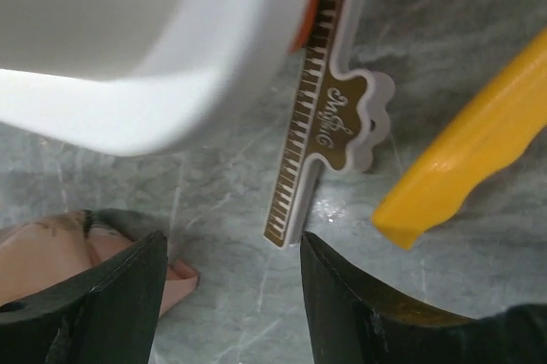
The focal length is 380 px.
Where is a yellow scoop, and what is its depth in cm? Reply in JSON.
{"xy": [494, 129], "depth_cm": 12.0}
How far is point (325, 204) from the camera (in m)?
0.193
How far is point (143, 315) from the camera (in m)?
0.115
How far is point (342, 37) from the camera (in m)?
0.164
